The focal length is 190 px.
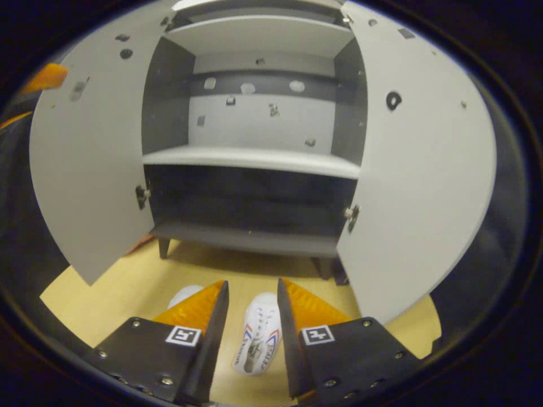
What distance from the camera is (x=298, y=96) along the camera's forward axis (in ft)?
1.464

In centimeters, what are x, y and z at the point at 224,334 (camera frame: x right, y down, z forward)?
(-8.3, 29.1, 26.0)

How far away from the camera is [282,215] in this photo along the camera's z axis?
1.758 feet

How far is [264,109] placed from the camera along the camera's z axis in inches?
18.47

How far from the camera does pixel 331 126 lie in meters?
0.496

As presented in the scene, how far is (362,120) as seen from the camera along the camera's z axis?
0.320 meters

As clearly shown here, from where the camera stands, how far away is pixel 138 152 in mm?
289

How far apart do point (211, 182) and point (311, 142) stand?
37.6 centimetres

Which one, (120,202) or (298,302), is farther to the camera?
(120,202)

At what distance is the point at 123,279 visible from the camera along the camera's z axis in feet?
1.050

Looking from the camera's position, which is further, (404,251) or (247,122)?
(247,122)

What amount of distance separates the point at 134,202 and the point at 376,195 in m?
0.462

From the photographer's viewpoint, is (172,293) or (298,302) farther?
(172,293)

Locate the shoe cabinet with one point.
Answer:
[253,152]

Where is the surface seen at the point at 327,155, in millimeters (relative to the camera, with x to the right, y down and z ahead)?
(172, -165, 521)

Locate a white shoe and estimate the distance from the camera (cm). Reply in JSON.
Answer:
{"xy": [257, 333], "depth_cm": 25.7}

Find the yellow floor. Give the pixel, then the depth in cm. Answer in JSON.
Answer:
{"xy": [116, 288], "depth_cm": 28.6}

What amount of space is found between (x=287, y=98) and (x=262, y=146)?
188mm

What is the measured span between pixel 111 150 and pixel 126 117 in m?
0.082

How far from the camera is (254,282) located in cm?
41.7
